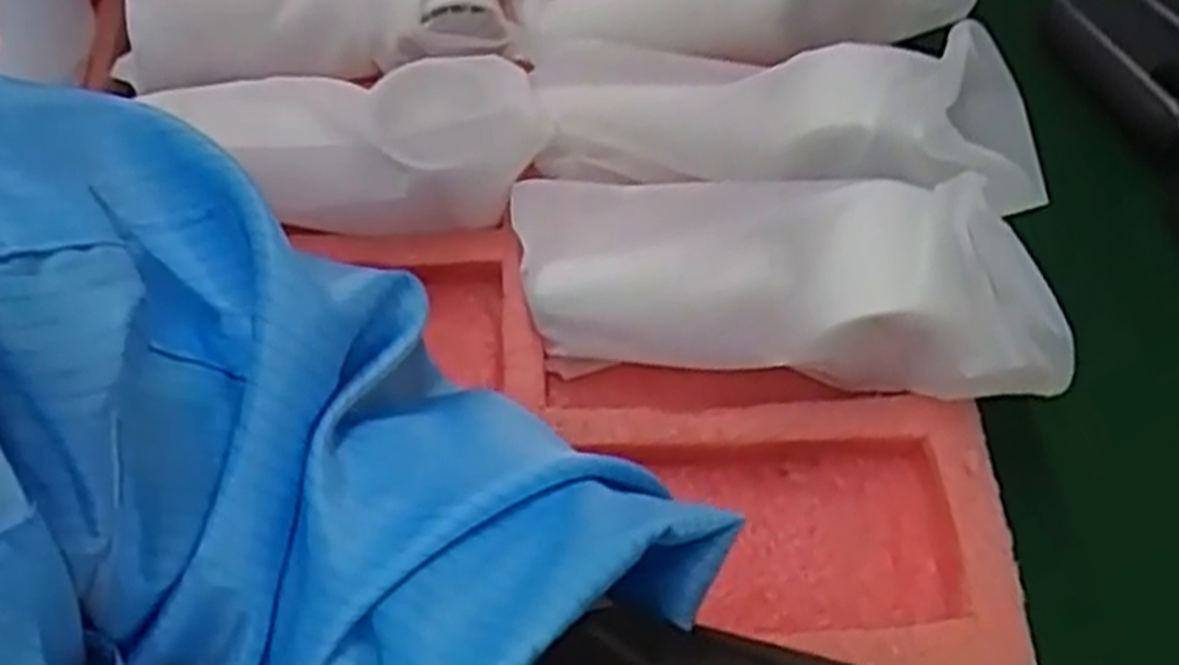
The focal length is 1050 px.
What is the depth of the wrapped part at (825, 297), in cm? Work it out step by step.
Endpoints: (526, 297), (1049, 286)
True size: about 18.7 cm
Apparent size = sqrt((1049 - 526)^2 + (297 - 286)^2) = 523 px
Distance from the camera = focal length * true size / apparent size = 1050 * 18.7 / 523 = 37.5 cm
